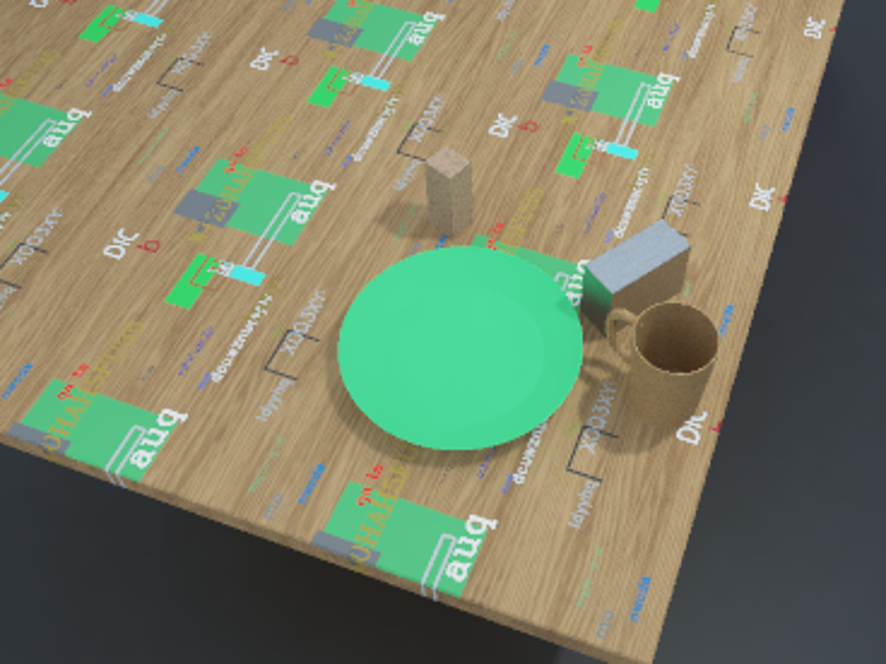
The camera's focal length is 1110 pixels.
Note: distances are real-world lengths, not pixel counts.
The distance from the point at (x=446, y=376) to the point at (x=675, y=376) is 9.1 inches.
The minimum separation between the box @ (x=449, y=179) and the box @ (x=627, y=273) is 6.2 inches.
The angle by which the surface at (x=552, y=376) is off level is 27°.
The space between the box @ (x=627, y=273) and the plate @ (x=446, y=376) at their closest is 0.5 inches.
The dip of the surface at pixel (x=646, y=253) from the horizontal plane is 1°.
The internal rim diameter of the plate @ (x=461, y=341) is 9.0 inches.
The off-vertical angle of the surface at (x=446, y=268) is 61°.
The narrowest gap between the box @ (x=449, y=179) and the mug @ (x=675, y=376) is 8.1 inches.
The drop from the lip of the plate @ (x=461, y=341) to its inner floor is 0.8 inches.
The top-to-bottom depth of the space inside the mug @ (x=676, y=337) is 3.8 inches.
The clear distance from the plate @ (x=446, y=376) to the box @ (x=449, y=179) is 1.1 inches.
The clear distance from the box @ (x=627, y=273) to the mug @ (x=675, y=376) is 0.6 inches.
